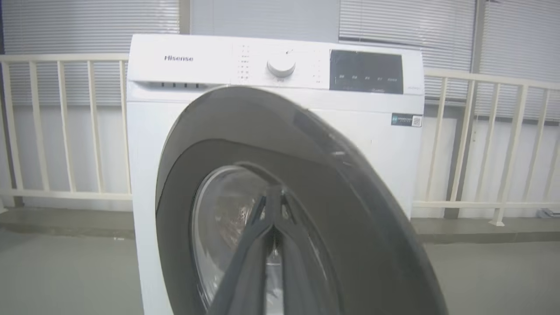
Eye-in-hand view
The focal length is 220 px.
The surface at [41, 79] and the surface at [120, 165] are 59 cm apart.
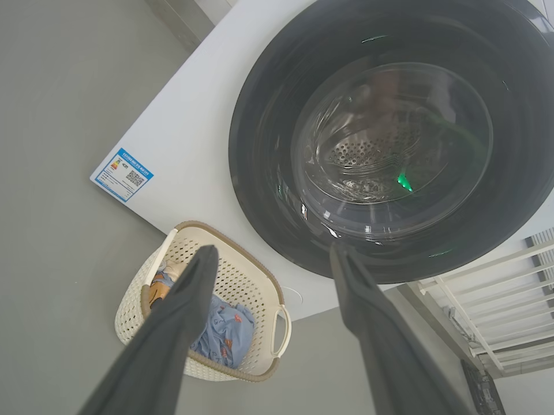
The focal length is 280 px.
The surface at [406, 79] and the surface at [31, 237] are 59 cm apart.
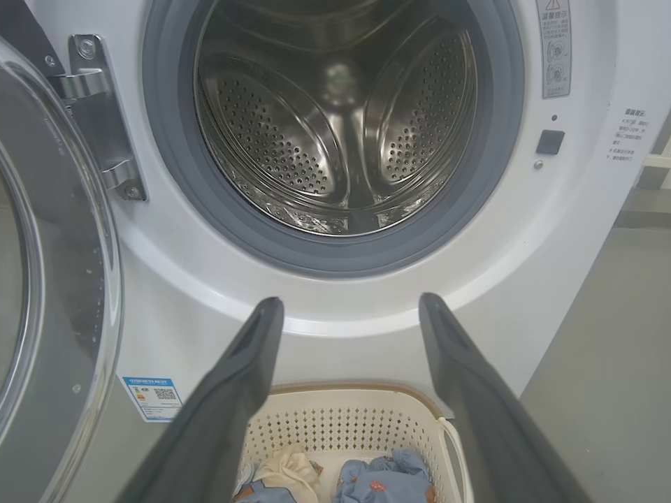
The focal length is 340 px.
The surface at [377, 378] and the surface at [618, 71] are 43 cm apart.
